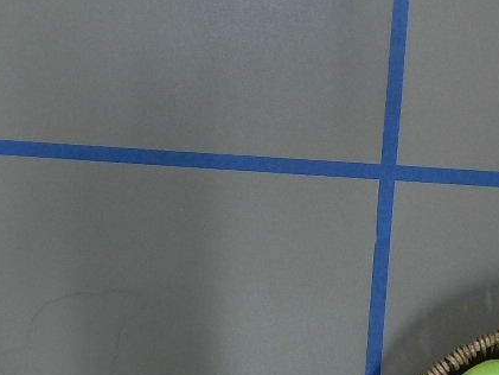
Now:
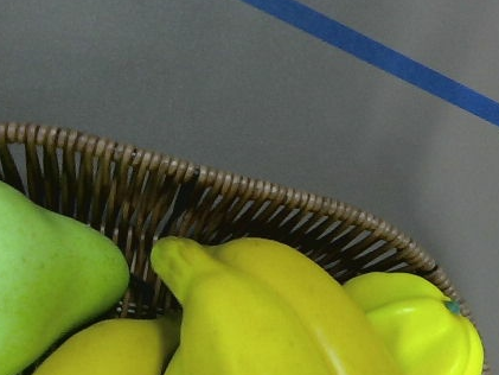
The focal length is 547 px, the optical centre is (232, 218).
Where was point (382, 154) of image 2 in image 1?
out of view
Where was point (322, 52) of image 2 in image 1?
out of view
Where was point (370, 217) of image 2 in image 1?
out of view
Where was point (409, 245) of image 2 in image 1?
out of view
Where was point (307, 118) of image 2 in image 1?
out of view
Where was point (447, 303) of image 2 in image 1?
out of view
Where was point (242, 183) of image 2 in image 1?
out of view
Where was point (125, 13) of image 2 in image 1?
out of view
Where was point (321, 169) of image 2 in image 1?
out of view
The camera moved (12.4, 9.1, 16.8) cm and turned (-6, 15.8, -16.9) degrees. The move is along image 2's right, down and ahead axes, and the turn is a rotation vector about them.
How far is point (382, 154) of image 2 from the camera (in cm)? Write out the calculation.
Same point in image 1: out of view, so can't triangulate
Depth by eye ≈ 26.0 cm
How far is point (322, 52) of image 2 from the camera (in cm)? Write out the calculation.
Same point in image 1: out of view, so can't triangulate
Depth by eye ≈ 24.6 cm
